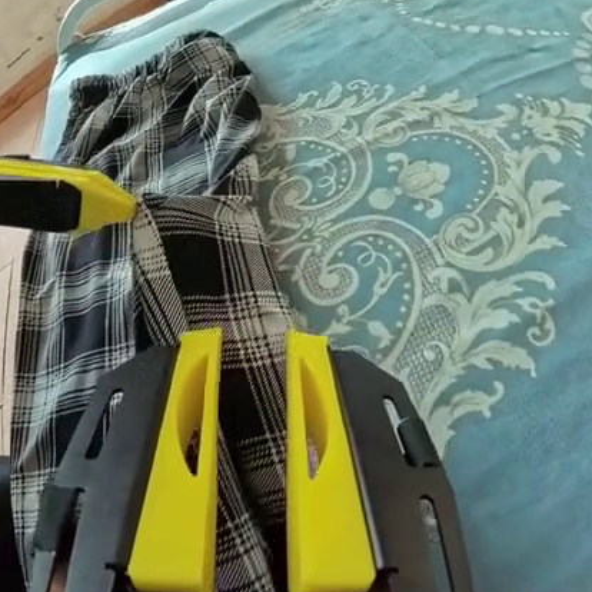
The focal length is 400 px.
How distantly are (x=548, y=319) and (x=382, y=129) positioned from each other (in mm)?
165

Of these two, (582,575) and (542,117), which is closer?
(582,575)

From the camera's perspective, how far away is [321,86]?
1.015ft

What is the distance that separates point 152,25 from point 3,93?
8.075ft

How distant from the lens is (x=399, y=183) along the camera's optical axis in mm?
241

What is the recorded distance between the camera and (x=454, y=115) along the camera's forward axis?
0.258 m

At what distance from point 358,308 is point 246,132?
151mm

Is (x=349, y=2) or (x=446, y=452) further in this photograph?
(x=349, y=2)

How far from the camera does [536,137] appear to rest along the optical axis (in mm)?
231

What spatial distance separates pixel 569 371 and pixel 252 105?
273 mm

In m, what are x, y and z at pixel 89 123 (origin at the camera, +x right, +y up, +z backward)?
(-0.188, 0.168, -0.329)

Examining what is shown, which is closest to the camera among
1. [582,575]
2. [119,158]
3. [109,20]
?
[582,575]

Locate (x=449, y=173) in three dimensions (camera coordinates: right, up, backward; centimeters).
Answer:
(9.5, 7.6, -23.5)

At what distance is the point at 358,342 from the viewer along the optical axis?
0.659 ft

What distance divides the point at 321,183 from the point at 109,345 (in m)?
0.169

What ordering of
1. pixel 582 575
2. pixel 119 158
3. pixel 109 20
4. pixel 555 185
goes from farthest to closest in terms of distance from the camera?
pixel 109 20, pixel 119 158, pixel 555 185, pixel 582 575

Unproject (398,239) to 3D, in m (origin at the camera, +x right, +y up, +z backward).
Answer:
(0.058, 0.032, -0.223)

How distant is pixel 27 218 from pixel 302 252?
0.150 meters

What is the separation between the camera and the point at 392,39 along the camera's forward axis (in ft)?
1.053

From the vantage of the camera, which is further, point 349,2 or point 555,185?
point 349,2

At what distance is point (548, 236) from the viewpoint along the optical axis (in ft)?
0.653

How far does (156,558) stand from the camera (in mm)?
54

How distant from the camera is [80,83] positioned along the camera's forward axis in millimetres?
352
